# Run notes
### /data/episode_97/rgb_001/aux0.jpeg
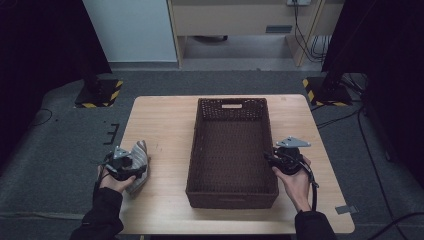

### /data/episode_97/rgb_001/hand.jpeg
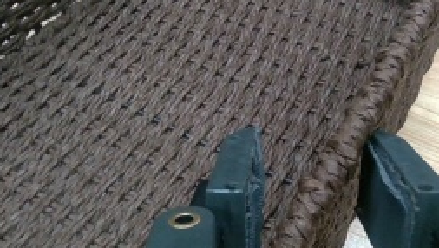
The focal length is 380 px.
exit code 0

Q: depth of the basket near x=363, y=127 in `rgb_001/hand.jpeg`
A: Around 0.090 m.
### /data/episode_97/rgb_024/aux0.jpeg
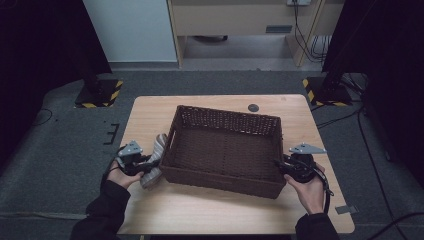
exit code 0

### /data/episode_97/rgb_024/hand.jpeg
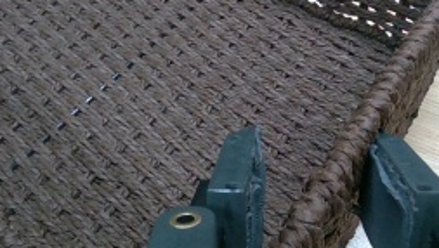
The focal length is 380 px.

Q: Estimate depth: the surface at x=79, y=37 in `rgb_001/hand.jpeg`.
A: Around 0.287 m.
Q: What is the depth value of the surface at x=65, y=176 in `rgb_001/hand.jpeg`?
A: Around 0.221 m.
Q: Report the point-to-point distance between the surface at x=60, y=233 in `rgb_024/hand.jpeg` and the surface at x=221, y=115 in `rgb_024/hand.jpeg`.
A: Around 0.103 m.
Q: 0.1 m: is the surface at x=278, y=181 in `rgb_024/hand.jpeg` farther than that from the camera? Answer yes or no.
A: Yes.
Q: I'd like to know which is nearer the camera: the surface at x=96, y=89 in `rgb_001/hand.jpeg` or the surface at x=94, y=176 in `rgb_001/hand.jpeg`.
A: The surface at x=94, y=176 in `rgb_001/hand.jpeg`.
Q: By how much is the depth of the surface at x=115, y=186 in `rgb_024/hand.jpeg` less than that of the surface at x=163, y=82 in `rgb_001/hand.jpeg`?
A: 0.039 m.
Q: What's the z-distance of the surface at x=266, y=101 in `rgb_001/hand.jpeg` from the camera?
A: Around 0.227 m.
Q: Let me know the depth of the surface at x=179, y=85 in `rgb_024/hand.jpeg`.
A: Around 0.244 m.
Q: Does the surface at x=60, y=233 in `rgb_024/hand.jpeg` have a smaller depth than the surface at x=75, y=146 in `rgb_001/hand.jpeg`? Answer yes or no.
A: Yes.
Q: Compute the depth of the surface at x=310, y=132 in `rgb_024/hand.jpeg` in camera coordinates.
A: Around 0.206 m.
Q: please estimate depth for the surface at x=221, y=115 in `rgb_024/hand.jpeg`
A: Around 0.225 m.
